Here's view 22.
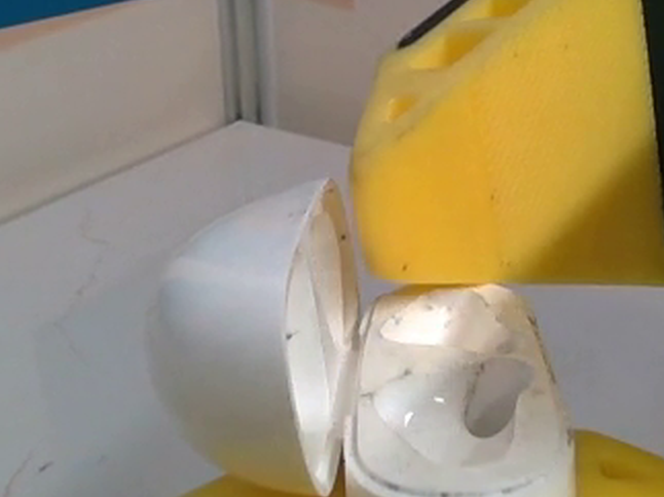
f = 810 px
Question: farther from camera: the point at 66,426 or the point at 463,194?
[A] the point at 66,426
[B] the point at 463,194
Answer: [A] the point at 66,426

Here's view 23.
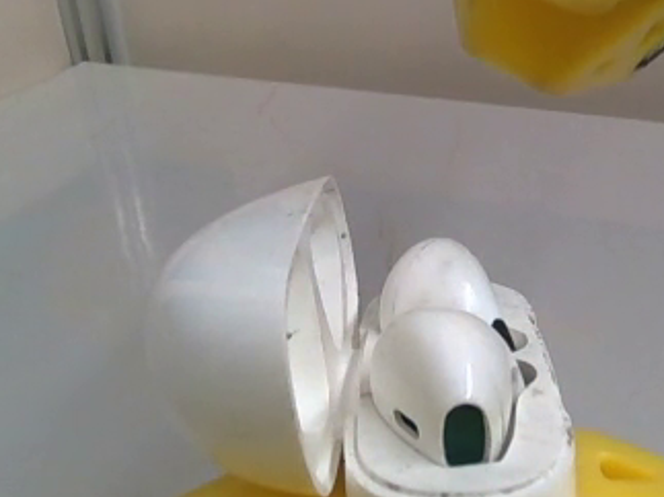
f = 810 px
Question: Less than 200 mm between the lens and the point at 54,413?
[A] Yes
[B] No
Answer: [B] No

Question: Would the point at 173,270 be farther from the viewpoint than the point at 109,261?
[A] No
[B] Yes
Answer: [A] No

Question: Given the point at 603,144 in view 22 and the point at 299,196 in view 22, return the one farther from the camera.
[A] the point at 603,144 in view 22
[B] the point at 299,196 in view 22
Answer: [A] the point at 603,144 in view 22

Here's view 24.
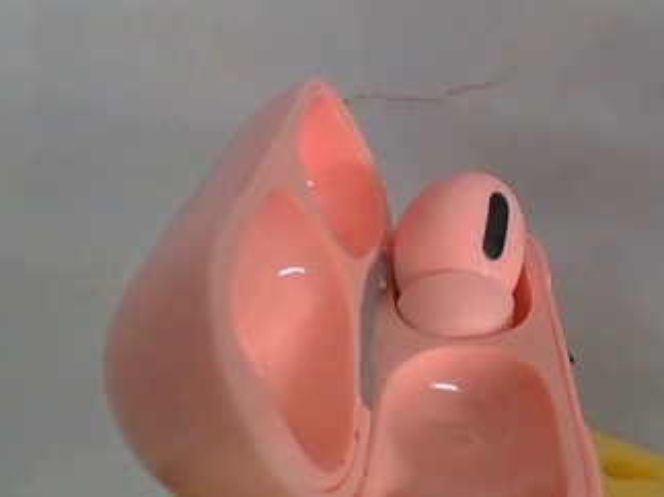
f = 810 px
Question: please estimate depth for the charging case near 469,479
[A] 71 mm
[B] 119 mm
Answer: [A] 71 mm

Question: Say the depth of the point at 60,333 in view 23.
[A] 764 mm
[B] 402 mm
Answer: [B] 402 mm

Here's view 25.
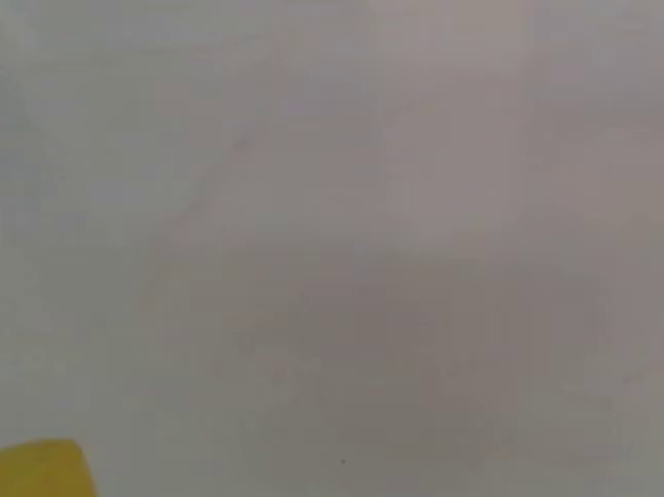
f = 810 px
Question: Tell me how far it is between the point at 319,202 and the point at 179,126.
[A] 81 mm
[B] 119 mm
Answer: [A] 81 mm

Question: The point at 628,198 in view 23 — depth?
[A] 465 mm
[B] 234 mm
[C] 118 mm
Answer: [A] 465 mm

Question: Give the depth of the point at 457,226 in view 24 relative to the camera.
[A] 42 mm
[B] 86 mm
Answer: [B] 86 mm

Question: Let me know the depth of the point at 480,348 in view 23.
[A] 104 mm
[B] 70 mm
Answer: [B] 70 mm

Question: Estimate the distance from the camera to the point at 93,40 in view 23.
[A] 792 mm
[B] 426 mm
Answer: [A] 792 mm

